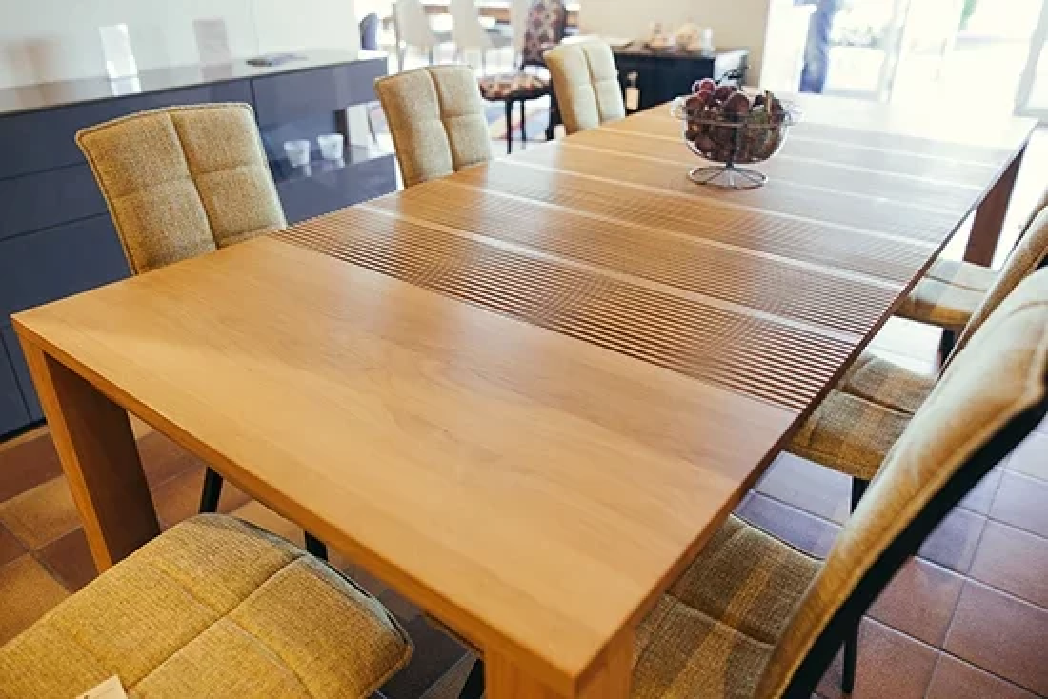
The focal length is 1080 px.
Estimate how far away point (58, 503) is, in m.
2.925
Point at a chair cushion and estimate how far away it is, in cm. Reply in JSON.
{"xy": [183, 181], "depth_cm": 240.9}
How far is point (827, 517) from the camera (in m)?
2.869
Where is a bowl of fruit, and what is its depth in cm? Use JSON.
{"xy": [732, 132], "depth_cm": 268.8}
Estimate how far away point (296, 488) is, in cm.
160.1
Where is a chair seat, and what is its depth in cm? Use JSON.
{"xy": [848, 435], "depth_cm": 227.5}
